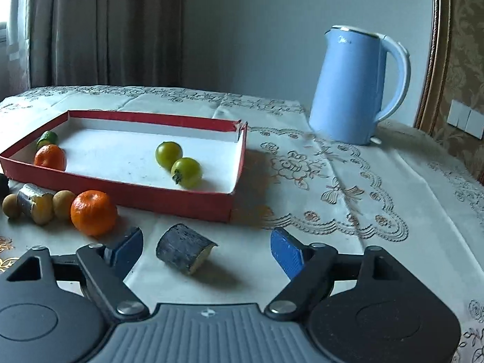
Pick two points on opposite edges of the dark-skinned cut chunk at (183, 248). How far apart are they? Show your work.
Real size ~ 3.4 cm
Endpoints: (172, 268), (195, 230)
Apparent size = sqrt((195 - 172)**2 + (268 - 230)**2) = 44 px
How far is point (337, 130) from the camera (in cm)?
46.5
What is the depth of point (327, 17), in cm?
90.4
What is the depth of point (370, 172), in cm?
35.8
